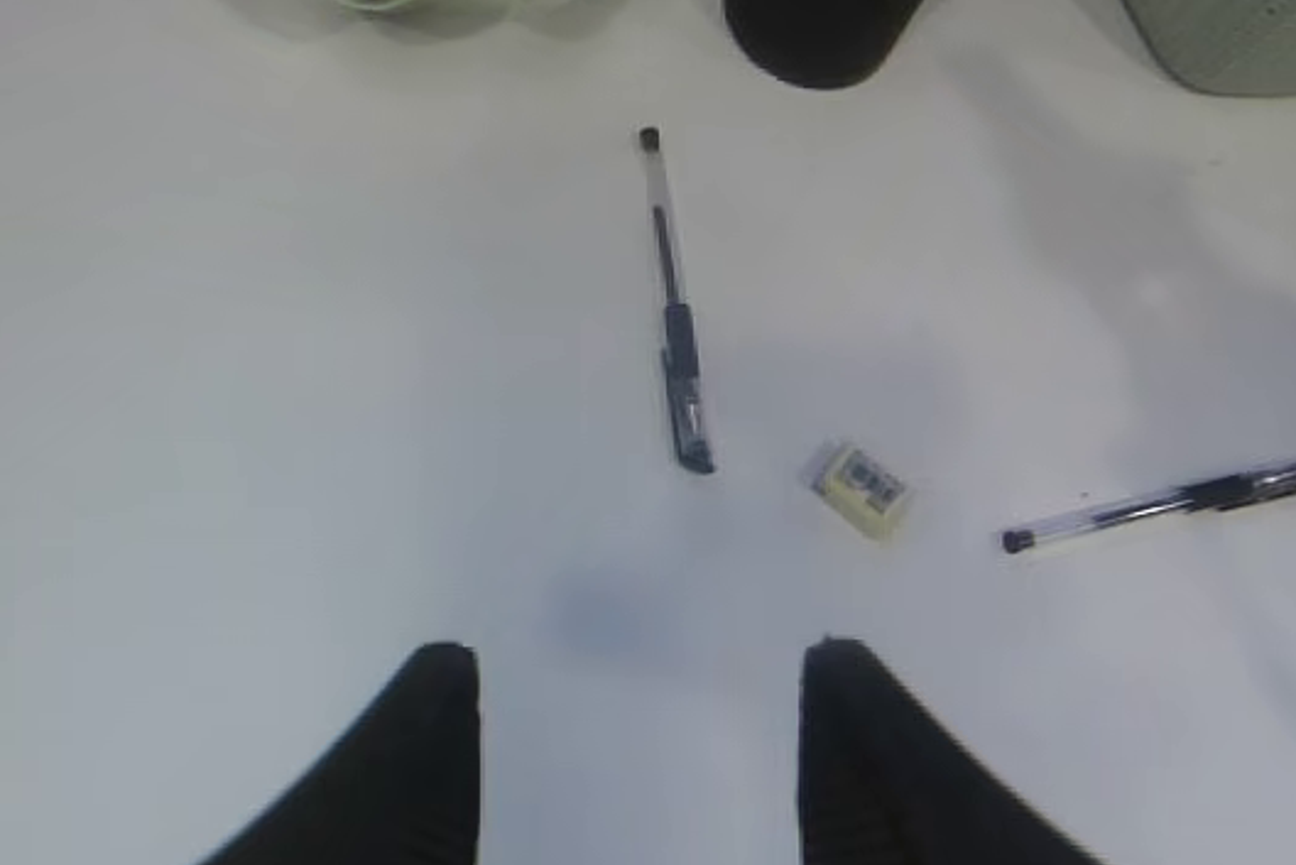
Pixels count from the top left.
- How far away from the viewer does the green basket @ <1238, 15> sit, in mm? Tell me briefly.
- The distance between the lens and the green basket @ <1238, 15> is 533mm.
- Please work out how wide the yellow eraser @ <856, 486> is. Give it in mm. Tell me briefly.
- The estimated width of the yellow eraser @ <856, 486> is 32mm.
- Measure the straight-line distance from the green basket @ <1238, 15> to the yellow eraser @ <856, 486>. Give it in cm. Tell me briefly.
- Between the green basket @ <1238, 15> and the yellow eraser @ <856, 486>, the distance is 28.7cm.
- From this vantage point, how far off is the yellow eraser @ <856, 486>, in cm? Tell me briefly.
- Measured from the camera, the yellow eraser @ <856, 486> is 44.1cm away.
